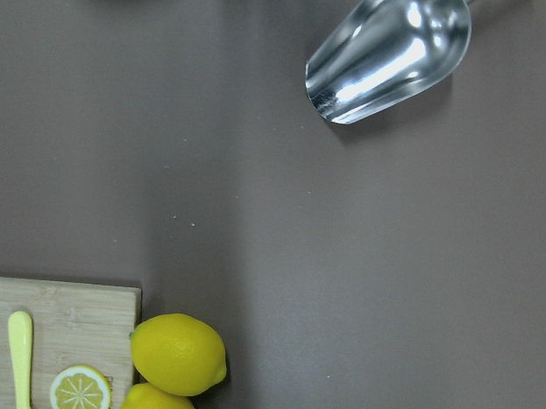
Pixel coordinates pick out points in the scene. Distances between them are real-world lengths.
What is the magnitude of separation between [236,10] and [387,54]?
0.152 m

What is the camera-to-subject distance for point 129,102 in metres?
0.401

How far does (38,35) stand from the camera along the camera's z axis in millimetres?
403

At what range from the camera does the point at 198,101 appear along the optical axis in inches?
15.69

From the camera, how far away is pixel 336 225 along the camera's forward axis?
0.397 metres

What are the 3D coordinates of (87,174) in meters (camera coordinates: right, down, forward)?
(-0.186, -0.030, 0.406)

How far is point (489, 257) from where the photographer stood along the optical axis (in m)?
0.392

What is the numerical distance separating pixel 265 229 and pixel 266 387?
159mm

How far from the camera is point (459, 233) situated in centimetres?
39.2

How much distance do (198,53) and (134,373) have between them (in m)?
0.318

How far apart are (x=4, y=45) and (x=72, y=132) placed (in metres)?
0.112

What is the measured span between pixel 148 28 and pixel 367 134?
239 mm

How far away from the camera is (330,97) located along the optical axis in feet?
1.243

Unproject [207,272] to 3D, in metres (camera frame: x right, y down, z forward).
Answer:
(-0.066, 0.068, 0.404)

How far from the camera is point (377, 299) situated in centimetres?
39.8

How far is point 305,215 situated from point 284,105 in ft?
0.360

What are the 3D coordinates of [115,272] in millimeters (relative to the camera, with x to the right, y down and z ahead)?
(-158, 69, 408)

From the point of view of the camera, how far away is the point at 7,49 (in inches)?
15.94
